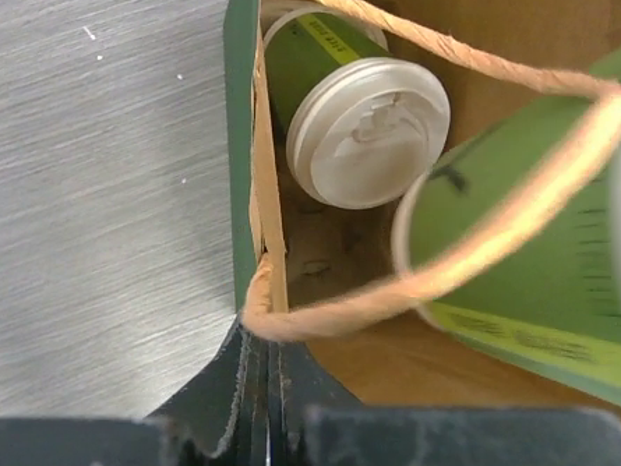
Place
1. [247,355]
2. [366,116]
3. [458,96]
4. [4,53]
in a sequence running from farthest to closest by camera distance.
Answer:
1. [4,53]
2. [458,96]
3. [366,116]
4. [247,355]

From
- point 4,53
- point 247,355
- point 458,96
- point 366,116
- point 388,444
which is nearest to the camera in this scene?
point 388,444

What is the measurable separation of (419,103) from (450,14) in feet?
0.175

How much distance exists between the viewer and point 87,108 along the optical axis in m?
0.374

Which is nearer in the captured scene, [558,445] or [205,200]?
[558,445]

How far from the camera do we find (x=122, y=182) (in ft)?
1.249

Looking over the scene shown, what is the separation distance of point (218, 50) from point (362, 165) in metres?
0.170

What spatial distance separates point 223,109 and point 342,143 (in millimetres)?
152

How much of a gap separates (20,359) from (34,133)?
15.9cm

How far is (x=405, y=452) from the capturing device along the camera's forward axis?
3.2 cm

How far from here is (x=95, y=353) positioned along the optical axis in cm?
38.2

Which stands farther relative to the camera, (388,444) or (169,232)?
(169,232)

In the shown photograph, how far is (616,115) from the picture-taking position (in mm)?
115

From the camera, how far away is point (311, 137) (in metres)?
0.265

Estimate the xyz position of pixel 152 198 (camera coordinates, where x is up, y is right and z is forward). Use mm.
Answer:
(24, -112, 385)

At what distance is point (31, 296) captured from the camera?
372mm

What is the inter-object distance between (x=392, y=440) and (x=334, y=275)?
0.368m

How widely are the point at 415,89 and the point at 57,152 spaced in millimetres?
250

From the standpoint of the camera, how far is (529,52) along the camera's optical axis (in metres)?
0.228

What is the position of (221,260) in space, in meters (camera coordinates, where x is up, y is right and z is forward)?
(-0.020, -0.065, 0.396)

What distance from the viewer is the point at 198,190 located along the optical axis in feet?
1.282

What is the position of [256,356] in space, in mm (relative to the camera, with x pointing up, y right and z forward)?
(-24, -11, 107)

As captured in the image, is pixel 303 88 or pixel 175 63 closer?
pixel 303 88
